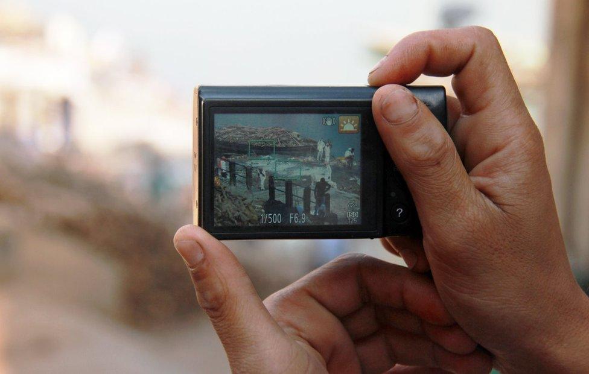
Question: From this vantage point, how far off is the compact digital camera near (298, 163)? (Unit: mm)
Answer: Around 348 mm

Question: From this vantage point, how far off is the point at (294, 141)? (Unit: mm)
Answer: Around 347 mm

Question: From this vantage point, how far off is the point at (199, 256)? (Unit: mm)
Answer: Around 320 mm

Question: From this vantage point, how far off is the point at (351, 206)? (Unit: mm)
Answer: Around 358 mm

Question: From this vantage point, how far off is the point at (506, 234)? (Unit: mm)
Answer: Around 342 mm

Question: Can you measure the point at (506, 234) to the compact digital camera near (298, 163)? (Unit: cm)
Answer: Around 7.9 cm

